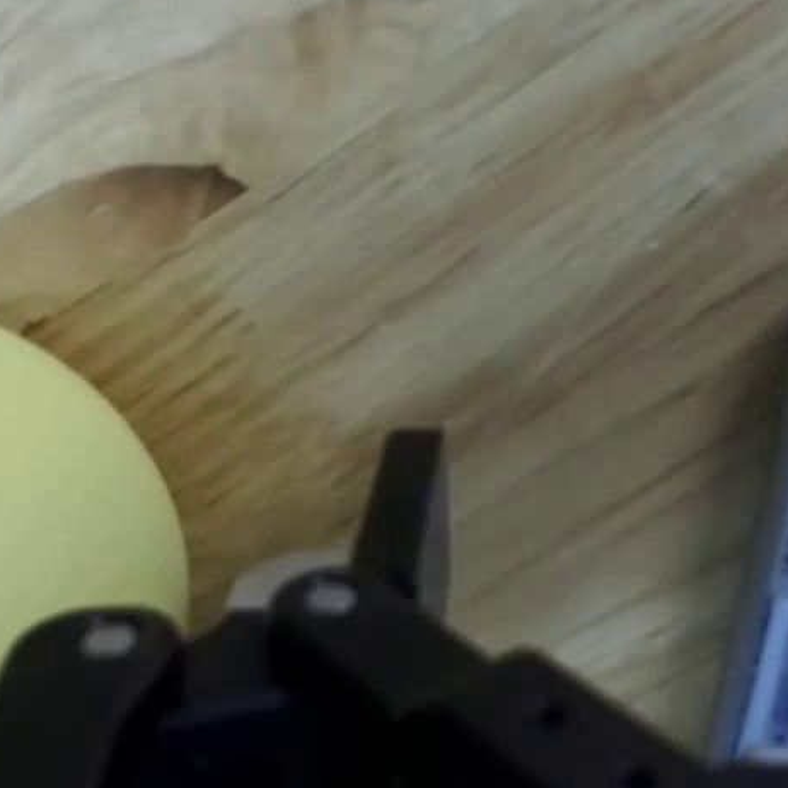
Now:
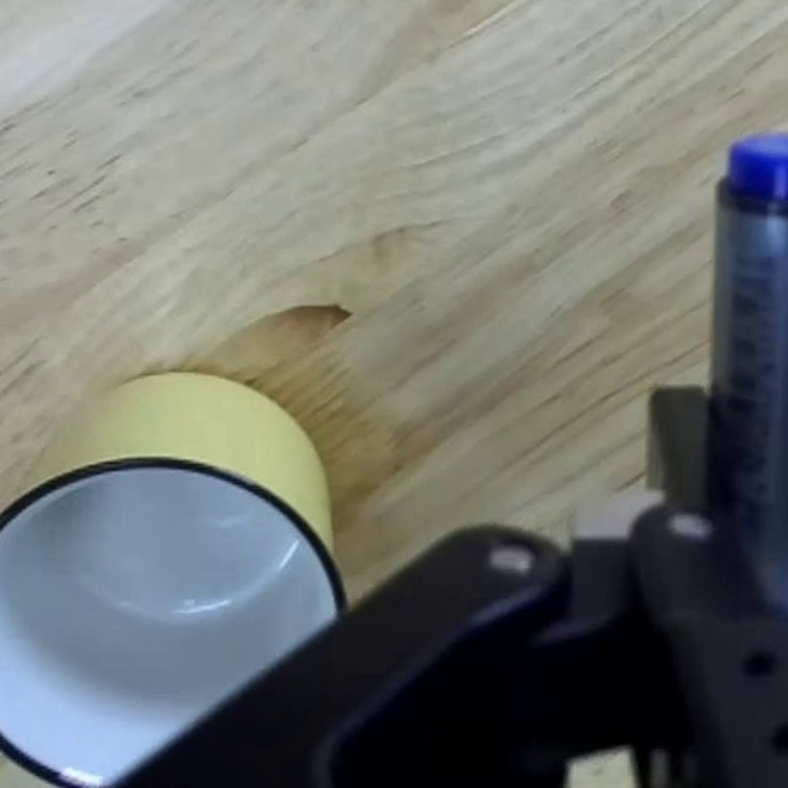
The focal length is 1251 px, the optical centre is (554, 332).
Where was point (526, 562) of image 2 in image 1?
on the gripper
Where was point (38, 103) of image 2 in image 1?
out of view
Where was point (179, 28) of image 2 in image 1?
out of view
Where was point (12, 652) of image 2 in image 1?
out of view
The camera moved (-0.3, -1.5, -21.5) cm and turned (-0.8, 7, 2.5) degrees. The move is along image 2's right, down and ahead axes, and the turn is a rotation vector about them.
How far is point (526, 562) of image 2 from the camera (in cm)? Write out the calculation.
Match in image 1: it moves with the camera, so can't triangulate
Depth by eye ≈ 12.0 cm
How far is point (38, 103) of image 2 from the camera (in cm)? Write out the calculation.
Match in image 1: out of view, so can't triangulate
Depth by eye ≈ 35.2 cm
